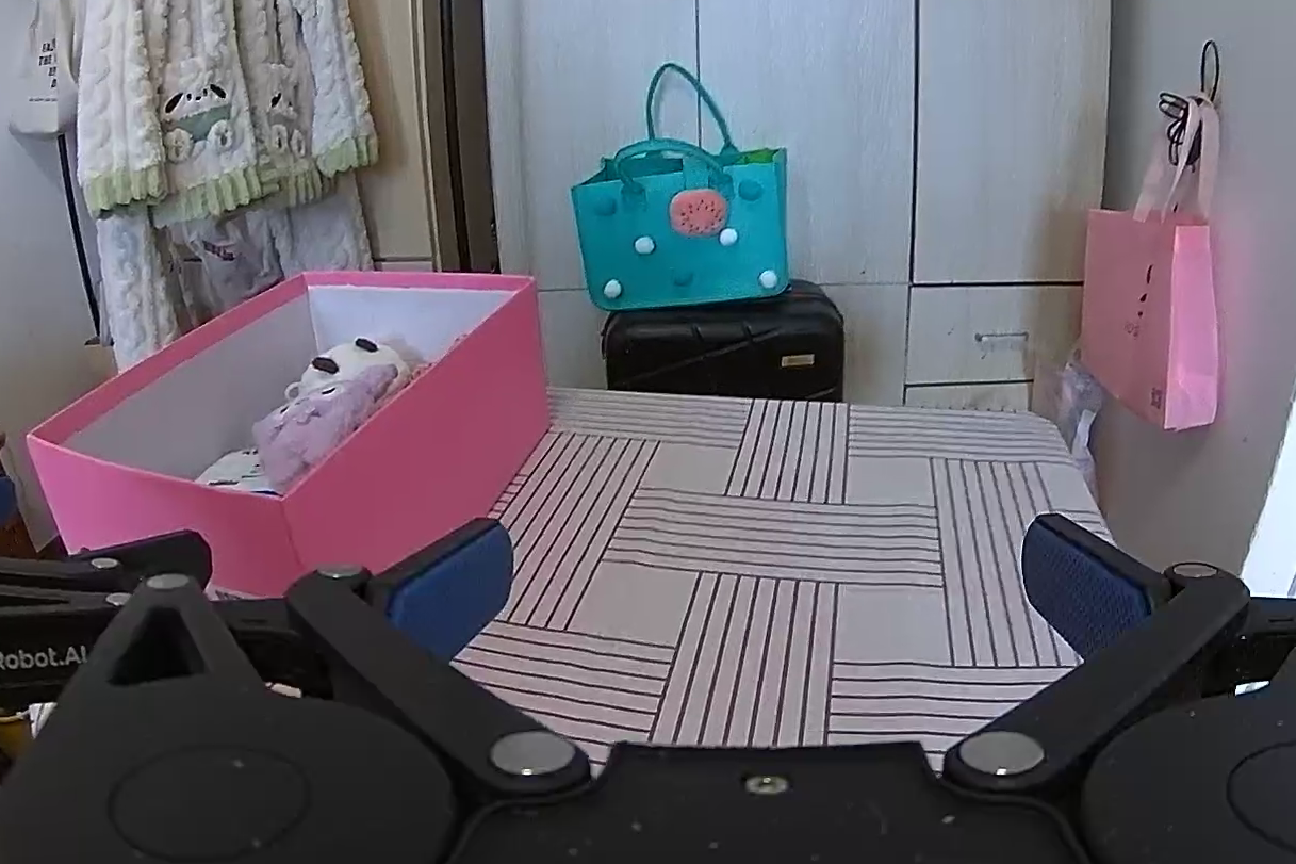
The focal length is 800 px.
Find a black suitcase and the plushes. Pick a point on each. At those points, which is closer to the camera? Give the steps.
Black suitcase: at (724, 343), depth ≈ 113.0 cm
Plushes: at (335, 402), depth ≈ 40.4 cm
Depths: 40.4 < 113.0
Closer: plushes
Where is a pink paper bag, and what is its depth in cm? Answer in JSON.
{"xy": [1150, 311], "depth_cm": 96.4}
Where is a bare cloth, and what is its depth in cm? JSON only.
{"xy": [777, 545], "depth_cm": 42.5}
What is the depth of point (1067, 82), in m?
1.226
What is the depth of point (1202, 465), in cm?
93.2
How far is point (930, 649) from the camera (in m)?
0.346
